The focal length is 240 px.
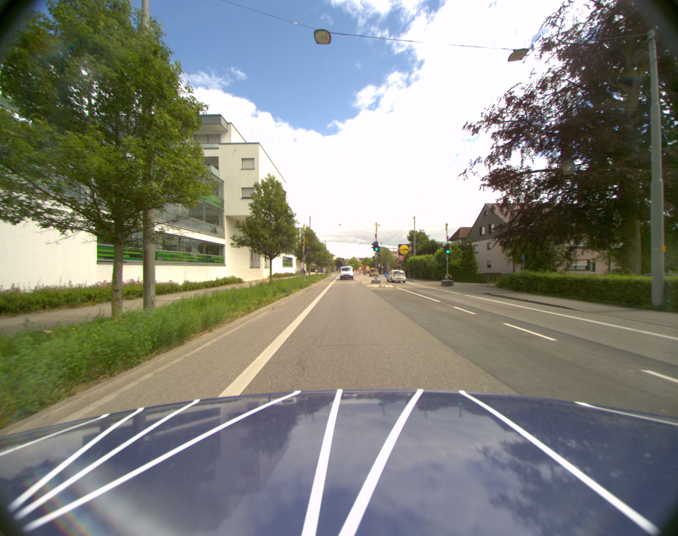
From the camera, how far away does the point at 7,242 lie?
839 centimetres

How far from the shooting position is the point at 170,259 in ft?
53.8

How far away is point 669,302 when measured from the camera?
27.5ft

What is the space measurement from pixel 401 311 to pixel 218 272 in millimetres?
18835

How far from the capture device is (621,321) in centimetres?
826

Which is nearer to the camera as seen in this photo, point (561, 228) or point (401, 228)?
point (561, 228)

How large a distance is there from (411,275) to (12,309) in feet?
131

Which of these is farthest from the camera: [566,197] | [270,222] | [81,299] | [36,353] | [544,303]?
[566,197]

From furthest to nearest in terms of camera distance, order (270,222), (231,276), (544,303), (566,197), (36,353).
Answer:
(231,276) → (566,197) → (270,222) → (544,303) → (36,353)

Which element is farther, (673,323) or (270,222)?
(270,222)

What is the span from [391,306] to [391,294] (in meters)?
5.69

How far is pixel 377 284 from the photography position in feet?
74.0

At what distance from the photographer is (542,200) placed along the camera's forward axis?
70.5 feet

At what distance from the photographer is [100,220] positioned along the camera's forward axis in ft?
16.4

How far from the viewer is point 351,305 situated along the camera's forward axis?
11219 millimetres

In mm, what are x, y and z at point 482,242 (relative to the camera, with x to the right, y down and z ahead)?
(22472, -4413, 37711)

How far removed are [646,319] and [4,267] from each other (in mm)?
22418

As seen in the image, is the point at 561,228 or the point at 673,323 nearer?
the point at 673,323

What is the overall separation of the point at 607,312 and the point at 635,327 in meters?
2.55

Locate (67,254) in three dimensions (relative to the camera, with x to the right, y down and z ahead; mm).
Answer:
(-11701, -683, 10208)

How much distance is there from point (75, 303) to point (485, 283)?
1229 inches

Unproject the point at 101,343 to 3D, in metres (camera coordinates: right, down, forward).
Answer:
(-3.46, 1.05, 3.44)

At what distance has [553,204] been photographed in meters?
18.2
